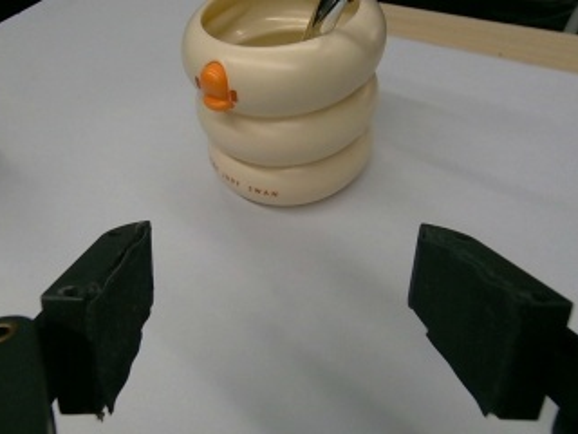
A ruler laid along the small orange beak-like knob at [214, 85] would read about 2 cm.
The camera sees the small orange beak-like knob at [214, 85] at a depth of 17 cm.
